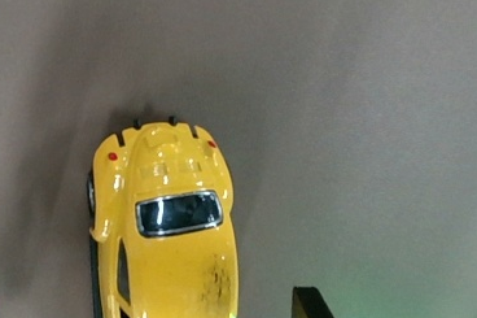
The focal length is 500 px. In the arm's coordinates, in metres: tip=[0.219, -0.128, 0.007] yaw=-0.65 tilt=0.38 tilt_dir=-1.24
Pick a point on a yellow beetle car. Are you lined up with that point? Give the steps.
Yellow beetle car: pixel (165, 264)
Where the gripper would land: (144, 297)
Gap right in the image ~ 0.003 m
Gap up in the image ~ 0.021 m
Image right, in the arm's axes = (cos(yaw), sin(yaw)) = (cos(-0.65), sin(-0.65)) = (0.796, -0.605)
Image up, in the arm's axes = (-sin(yaw), cos(yaw)) = (0.605, 0.796)
Move = gap right * image right + gap up * image up = 0.003 * (0.796, -0.605) + 0.021 * (0.605, 0.796) = (0.015, 0.015) m
Goal = tip + move = (0.219, -0.128) + (0.015, 0.015) = (0.234, -0.113) m
Length of the move = sqrt(0.015**2 + 0.015**2) = 0.021 m
Lined up (within 0.02 m)? 0.021 >= 0.02, so no
